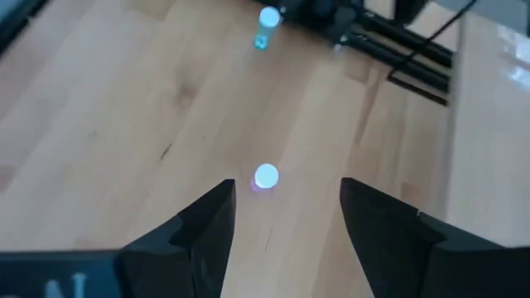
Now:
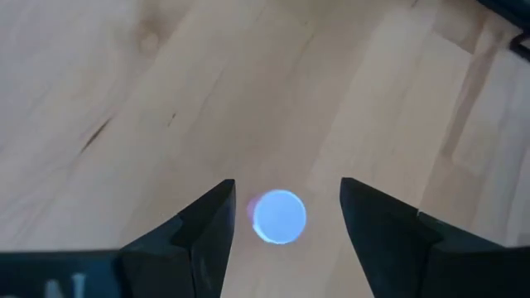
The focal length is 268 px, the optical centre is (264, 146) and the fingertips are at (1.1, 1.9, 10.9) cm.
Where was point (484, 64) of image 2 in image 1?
[374, 90]
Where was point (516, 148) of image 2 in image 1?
[396, 135]
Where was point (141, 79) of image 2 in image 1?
[184, 120]
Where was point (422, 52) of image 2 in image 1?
[338, 87]
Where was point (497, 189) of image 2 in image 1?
[387, 158]
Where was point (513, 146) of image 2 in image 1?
[394, 134]
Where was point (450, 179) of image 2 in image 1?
[361, 155]
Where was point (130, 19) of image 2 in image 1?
[174, 88]
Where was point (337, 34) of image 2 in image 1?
[289, 81]
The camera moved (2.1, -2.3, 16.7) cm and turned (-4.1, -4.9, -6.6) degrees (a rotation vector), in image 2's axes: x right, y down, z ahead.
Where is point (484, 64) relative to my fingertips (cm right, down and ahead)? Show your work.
Match in image 1: (374, 90)
Lens distortion: small
Without the rotation = (374, 90) rotated by (4.1, 4.9, 6.6) degrees = (411, 82)
Parallax in x = 411 - 484 = -73 px
Pixels from centre = 411 - 264 = 147 px
Depth = (focal length × move right - pixels from centre × move ahead) / parallax = (268 × 2.1 - 147 × 16.7) / (-73) = (562.8 - 2454.9) / (-73) = -1892.1 / (-73) = 25.9 cm
Right of the camera ≈ 21.6 cm
Down from the camera ≈ -8.0 cm
Offset = (right, down, depth) - fingertips = (21.6, -8.0, 25.9) - (1.1, 1.9, 10.9) = (20.5, -9.9, 15.0) cm
Between the fingers? no
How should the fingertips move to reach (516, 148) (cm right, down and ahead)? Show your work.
Match in image 1: (396, 135)
Lens distortion: small
Without the rotation = (396, 135) rotated by (4.1, 4.9, 6.6) degrees = (428, 132)
Parallax in x = 428 - 516 = -88 px
Pixels from centre = 428 - 264 = 164 px
Depth = (focal length × move right - pixels from centre × move ahead) / parallax = (268 × 2.1 - 164 × 16.7) / (-88) = (562.8 - 2738.8) / (-88) = -2176 / (-88) = 24.7 cm
Right of the camera ≈ 23.6 cm
Down from the camera ≈ 0.3 cm
Offset = (right, down, depth) - fingertips = (23.6, 0.3, 24.7) - (1.1, 1.9, 10.9) = (22.5, -1.6, 13.8) cm
Between the fingers? no
